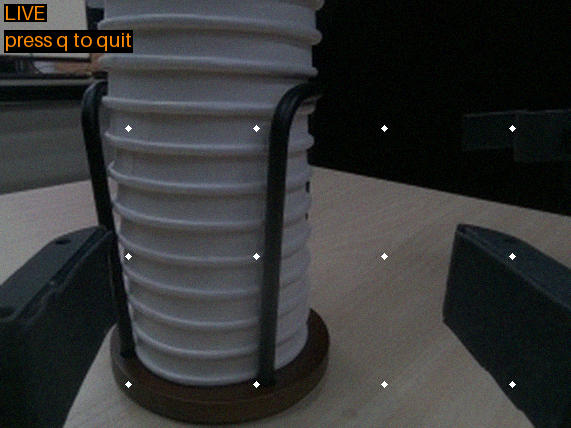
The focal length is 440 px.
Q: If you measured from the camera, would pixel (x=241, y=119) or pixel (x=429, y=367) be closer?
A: pixel (x=241, y=119)
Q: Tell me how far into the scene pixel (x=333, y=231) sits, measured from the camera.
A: roughly 399mm
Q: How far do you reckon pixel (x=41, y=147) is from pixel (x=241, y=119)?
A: roughly 1440mm
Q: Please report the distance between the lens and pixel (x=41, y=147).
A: roughly 1353mm
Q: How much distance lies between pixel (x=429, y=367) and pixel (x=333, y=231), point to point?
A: roughly 189mm
